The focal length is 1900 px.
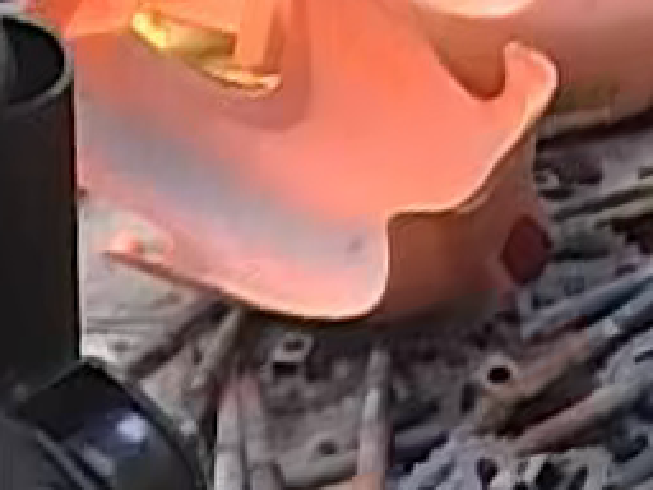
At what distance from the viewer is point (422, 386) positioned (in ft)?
3.89

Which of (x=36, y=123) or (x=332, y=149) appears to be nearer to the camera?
(x=36, y=123)

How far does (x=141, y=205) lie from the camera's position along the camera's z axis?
1397 millimetres

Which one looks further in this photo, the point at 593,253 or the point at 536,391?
the point at 593,253

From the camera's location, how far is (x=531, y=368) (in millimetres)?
1088

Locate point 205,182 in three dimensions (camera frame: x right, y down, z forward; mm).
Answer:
(-88, -46, 1386)

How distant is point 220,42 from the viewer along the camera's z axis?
61.76 inches

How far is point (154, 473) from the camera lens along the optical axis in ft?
1.23

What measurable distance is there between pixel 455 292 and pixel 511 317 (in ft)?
0.19

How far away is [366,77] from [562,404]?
333mm

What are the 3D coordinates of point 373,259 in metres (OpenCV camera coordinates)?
(0.032, 0.009, 1.286)

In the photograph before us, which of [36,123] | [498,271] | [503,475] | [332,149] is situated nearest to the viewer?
[36,123]

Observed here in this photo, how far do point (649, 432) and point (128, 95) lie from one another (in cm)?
50.2

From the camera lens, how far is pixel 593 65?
1416mm

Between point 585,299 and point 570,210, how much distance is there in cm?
15.1

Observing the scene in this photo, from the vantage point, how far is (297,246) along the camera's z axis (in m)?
1.33

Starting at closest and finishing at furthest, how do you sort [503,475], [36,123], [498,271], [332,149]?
[36,123], [503,475], [498,271], [332,149]

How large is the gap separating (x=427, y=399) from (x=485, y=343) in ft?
0.19

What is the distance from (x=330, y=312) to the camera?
4.013 ft

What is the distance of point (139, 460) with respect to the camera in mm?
374

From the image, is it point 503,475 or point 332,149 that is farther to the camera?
point 332,149

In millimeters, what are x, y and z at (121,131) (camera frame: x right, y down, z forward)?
(-147, -81, 1362)

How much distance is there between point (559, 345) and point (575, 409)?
0.06m
